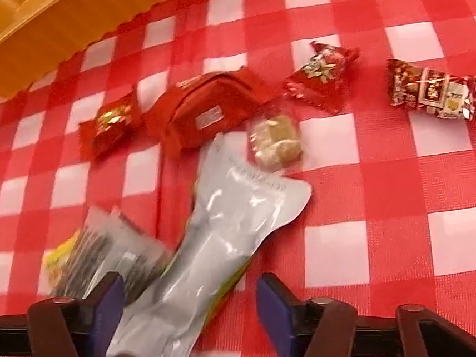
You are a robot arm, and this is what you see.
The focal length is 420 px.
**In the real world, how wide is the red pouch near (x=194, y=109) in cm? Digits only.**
3.1

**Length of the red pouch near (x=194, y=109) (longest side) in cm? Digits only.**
6.5

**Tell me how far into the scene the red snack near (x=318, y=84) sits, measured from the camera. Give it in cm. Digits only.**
19.6

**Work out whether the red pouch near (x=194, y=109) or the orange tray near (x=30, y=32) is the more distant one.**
orange tray

